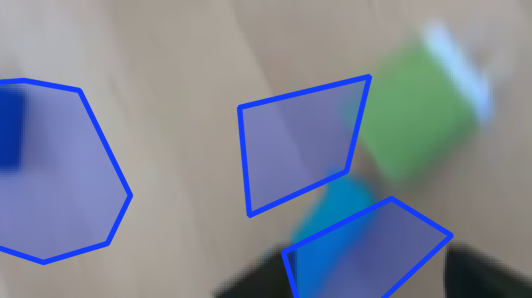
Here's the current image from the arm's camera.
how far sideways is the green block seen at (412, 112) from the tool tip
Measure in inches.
Right by 0.5 inches.
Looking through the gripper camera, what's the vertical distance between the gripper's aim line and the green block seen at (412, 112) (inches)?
Up by 1.2 inches.
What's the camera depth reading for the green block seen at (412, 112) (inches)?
Approx. 5.2 inches.
